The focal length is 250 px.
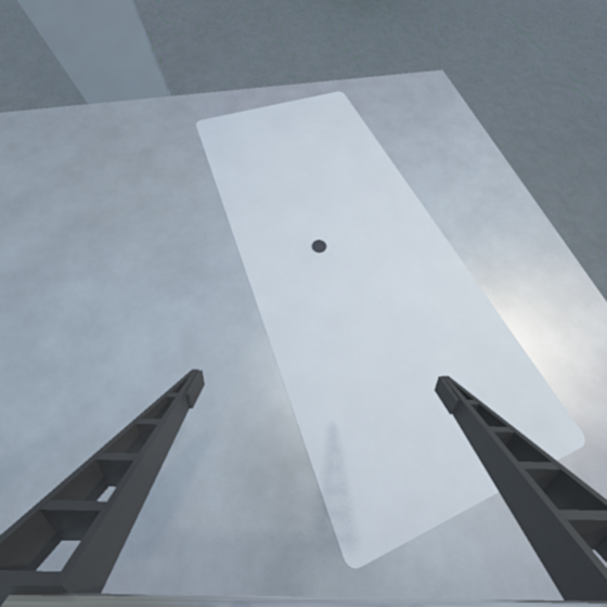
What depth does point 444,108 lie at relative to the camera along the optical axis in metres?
0.43

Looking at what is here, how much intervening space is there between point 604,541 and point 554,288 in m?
0.33

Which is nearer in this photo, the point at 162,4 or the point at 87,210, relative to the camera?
the point at 87,210

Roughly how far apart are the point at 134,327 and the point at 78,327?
5.9 centimetres

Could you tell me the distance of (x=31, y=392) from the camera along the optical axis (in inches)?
9.62

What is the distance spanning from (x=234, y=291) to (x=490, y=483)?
0.31 metres

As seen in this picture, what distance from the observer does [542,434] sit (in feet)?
0.80

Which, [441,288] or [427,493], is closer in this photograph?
[427,493]

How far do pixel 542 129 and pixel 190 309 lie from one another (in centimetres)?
208.6

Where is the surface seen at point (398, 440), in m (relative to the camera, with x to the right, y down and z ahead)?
(0.088, 0.128, 0.237)

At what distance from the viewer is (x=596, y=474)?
23.2 centimetres

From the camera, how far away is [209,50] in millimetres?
1619

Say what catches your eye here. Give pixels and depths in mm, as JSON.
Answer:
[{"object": "coin", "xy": [319, 246], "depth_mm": 313}]

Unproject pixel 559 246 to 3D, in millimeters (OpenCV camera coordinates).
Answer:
(329, -73, 326)

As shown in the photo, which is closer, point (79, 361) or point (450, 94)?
point (79, 361)

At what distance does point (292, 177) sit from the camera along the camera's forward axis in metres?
0.36

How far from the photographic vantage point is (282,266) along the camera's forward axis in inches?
11.94

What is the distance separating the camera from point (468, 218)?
34.0 cm
